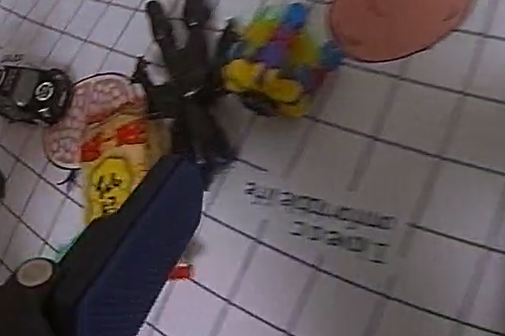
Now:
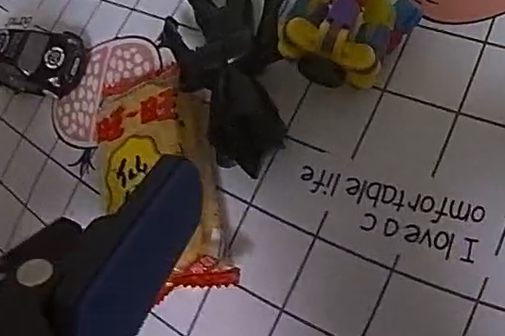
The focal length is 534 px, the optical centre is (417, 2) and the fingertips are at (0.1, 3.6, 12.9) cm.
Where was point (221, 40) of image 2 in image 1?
[181, 77]
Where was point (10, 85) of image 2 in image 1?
[6, 114]
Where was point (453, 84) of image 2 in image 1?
[372, 113]
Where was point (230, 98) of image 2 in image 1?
[187, 126]
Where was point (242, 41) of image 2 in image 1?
[197, 77]
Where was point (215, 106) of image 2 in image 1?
[175, 132]
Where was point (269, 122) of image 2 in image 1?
[219, 146]
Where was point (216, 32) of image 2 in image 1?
[178, 70]
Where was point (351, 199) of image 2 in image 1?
[284, 210]
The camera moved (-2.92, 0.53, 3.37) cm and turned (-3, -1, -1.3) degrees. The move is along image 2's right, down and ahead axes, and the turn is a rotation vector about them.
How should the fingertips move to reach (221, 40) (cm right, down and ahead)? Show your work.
Same point in image 1: (181, 77)
Lens distortion: too large to triangulate
Estimated depth ≈ 18.8 cm
Right of the camera ≈ -7.3 cm
Down from the camera ≈ 1.4 cm
From the fingertips = (right, down, depth) − fingertips = (-7.3, 1.4, 18.8) − (0.1, 3.6, 12.9) = (-7.4, -2.2, 5.9) cm
Between the fingers? no
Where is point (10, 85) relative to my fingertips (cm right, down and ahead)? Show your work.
Same point in image 1: (6, 114)
Lens distortion: too large to triangulate
Estimated depth ≈ 22.0 cm
Right of the camera ≈ -21.6 cm
Down from the camera ≈ 4.4 cm
From the fingertips = (right, down, depth) − fingertips = (-21.6, 4.4, 22.0) − (0.1, 3.6, 12.9) = (-21.7, 0.8, 9.1) cm
Between the fingers? no
